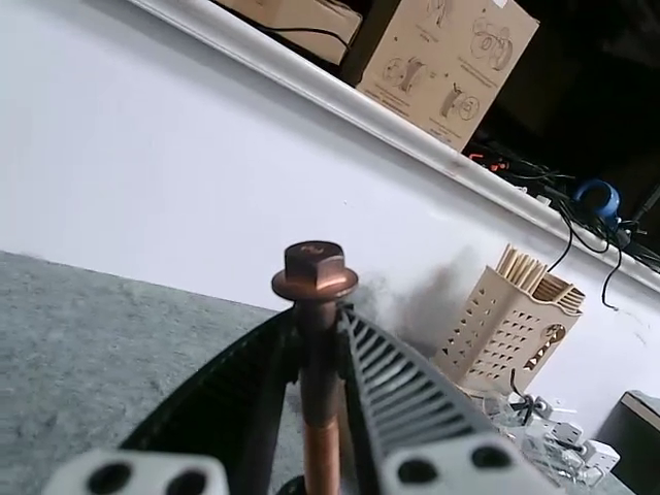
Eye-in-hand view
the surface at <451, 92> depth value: 51.6 cm
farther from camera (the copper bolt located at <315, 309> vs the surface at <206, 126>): the surface at <206, 126>
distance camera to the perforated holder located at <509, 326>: 62.2 cm
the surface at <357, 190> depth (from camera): 54.0 cm
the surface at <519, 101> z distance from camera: 93.0 cm
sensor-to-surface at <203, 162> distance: 44.6 cm
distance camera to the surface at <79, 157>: 39.8 cm
